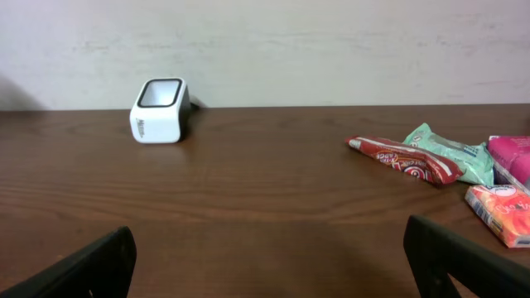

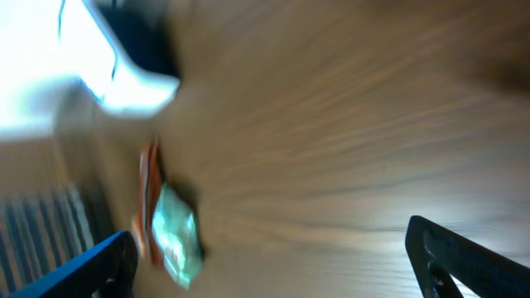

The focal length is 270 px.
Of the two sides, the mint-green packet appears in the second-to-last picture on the right.
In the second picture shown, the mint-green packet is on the left.
